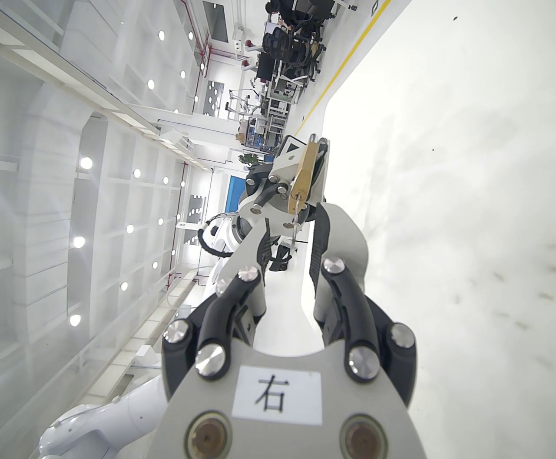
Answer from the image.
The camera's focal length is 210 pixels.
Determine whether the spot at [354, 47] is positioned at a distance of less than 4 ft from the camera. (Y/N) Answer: N.
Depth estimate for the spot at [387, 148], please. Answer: About 1 ft.
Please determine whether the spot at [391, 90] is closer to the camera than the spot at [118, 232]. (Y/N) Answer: Y.
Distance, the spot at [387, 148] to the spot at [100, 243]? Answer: About 17 ft.
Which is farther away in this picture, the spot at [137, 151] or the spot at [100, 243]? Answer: The spot at [137, 151].
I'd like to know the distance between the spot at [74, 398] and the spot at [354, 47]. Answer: About 23 ft.
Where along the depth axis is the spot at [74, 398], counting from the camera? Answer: About 11 ft.
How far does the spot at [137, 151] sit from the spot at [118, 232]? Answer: About 6 ft.
